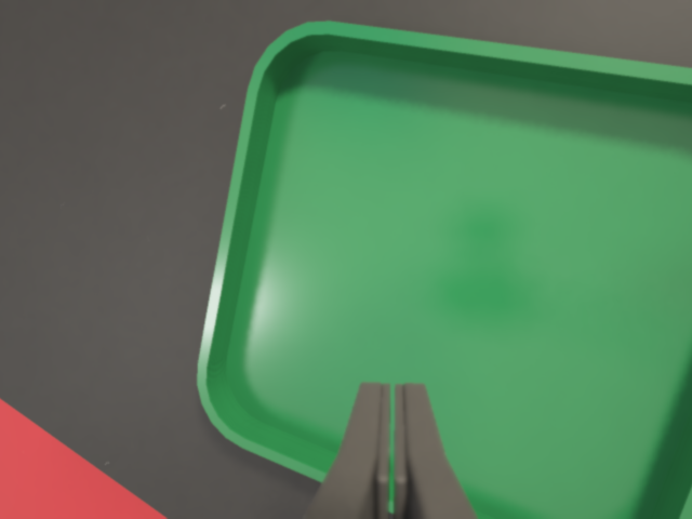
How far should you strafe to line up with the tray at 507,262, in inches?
2.1 inches right.

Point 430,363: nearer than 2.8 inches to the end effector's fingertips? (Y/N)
N

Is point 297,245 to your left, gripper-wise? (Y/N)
Y

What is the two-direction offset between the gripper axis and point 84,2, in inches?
Shift 7.5 inches left and 6.4 inches up.

